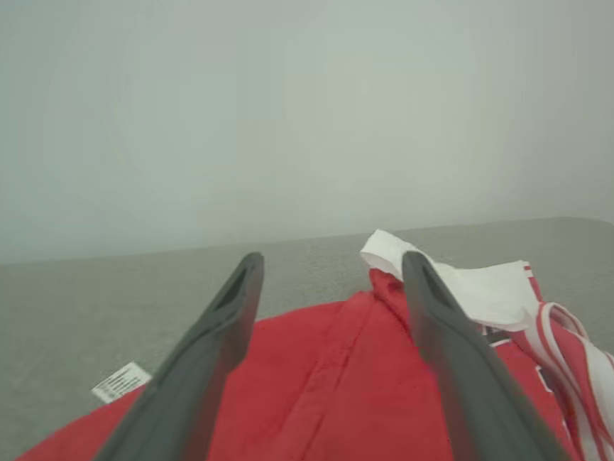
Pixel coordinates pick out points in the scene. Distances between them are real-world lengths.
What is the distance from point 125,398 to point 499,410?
0.663ft

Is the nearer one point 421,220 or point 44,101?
point 44,101

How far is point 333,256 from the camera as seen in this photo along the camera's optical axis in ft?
1.244

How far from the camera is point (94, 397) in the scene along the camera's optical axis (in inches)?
7.84

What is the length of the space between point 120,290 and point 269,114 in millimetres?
307

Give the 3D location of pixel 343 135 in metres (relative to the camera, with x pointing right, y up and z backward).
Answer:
(0.057, 0.144, -0.536)

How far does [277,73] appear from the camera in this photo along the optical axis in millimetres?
477

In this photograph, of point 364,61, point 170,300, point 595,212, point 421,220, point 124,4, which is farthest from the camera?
point 595,212

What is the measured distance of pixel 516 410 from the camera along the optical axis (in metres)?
0.058

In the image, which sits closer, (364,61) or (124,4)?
(124,4)

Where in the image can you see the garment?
(333, 402)

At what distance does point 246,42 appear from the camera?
0.453 meters

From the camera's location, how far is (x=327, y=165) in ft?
1.801

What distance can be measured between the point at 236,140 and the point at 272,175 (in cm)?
7.1

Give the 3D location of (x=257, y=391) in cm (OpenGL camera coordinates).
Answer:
(-2.8, -9.2, -19.2)

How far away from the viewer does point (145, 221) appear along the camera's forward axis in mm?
504

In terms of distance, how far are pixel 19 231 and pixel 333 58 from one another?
47.7 centimetres

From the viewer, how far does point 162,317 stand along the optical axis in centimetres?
26.7
